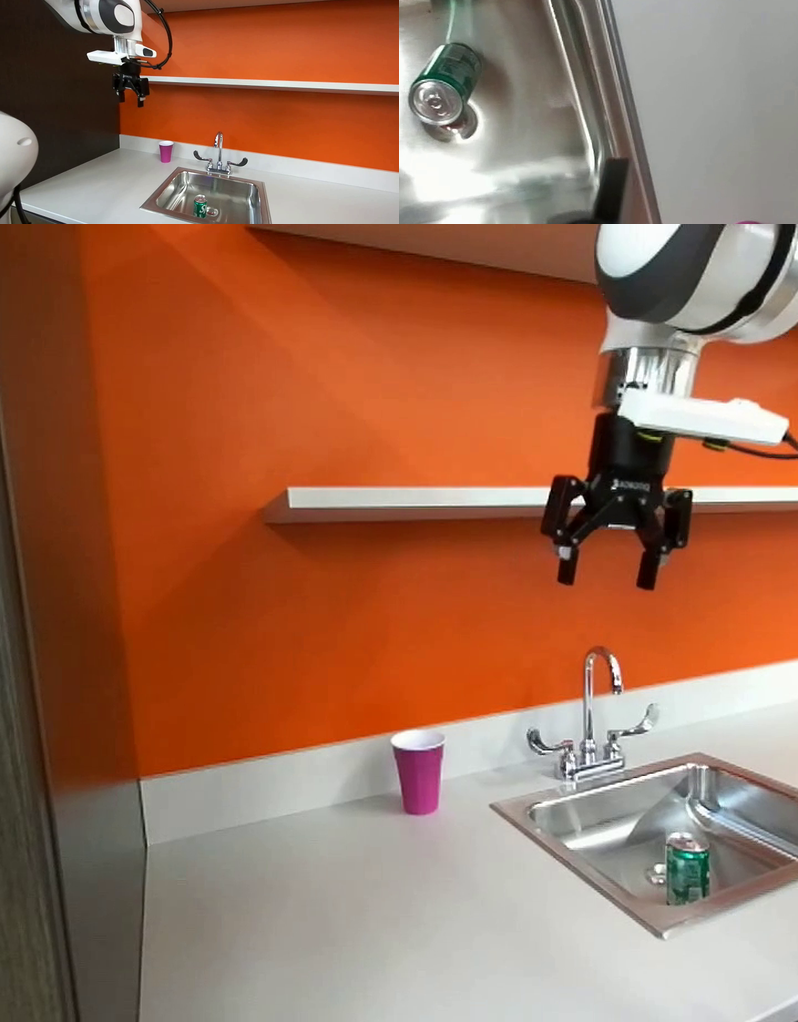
Q: Does the spot at pixel x=412, y=204 or the can at x=452, y=73 sit farther from the camera?
A: spot at pixel x=412, y=204
Q: Which one's nearer, the spot at pixel x=425, y=145 or the sink at x=611, y=65?
A: sink at x=611, y=65
Q: is the camera less than 30 cm away from the spot at pixel x=766, y=117
Write 1 for yes and 0 for no.
A: 0
